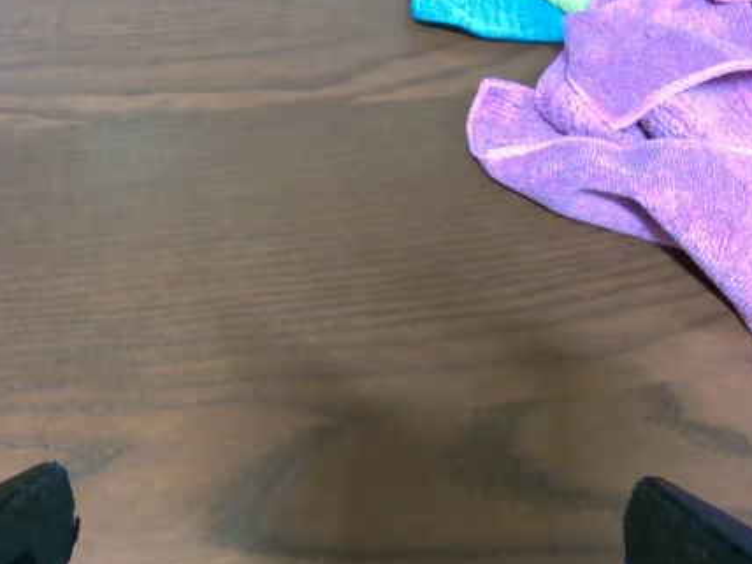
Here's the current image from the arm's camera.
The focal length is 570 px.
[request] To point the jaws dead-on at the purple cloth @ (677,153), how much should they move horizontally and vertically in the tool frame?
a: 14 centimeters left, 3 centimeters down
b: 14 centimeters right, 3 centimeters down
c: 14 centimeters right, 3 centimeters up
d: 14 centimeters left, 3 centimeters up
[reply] c
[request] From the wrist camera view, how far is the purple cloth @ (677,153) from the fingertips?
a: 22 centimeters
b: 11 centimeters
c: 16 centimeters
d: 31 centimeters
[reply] a
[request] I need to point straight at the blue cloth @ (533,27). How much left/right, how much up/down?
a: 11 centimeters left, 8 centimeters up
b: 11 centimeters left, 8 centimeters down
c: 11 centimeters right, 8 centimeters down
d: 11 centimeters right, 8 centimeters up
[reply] d
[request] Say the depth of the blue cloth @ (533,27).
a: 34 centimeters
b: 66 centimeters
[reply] a
